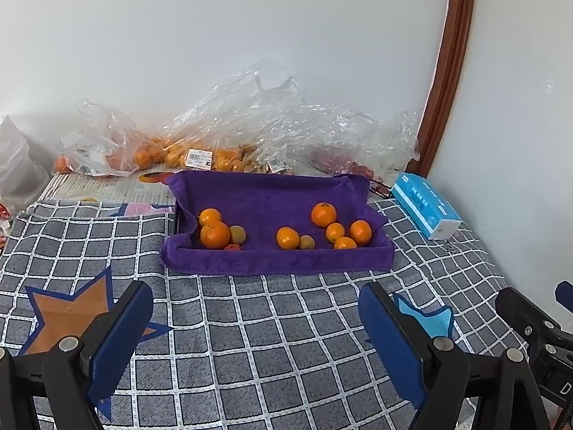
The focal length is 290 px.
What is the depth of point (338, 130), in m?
0.47
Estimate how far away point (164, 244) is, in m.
0.36
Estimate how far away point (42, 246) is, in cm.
33.2
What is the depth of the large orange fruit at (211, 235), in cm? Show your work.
Physical size ≈ 4.1 cm
Edges: (200, 235), (230, 235)
Size in pixels = 230 - 200 = 30 px
Distance from the camera = focal length · physical size / size in pixels = 290 · 4.1 / 30 = 39.6 cm
